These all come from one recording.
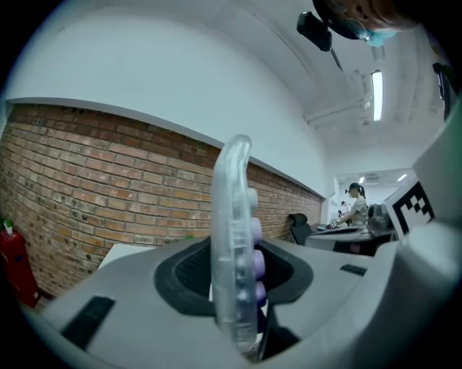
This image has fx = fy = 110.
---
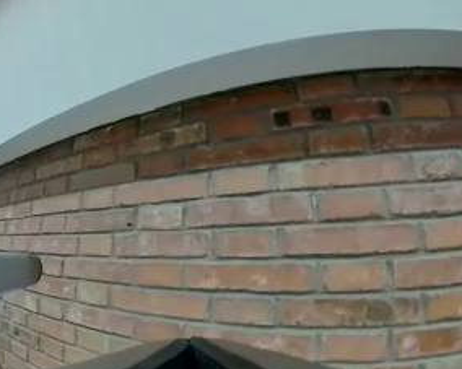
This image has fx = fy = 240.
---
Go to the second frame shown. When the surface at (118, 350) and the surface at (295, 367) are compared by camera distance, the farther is the surface at (118, 350).
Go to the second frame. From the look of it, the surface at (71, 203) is 55.5 centimetres from the camera.
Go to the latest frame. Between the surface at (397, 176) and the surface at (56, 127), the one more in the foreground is the surface at (397, 176).
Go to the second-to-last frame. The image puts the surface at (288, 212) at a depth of 127.9 centimetres.
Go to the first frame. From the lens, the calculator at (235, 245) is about 7.5 centimetres away.
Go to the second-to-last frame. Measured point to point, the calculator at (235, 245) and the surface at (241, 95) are 101.2 centimetres apart.
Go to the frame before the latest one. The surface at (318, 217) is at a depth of 228.8 centimetres.
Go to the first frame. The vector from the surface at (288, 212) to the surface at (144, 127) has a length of 162.0 centimetres.
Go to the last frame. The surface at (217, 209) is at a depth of 45.0 centimetres.
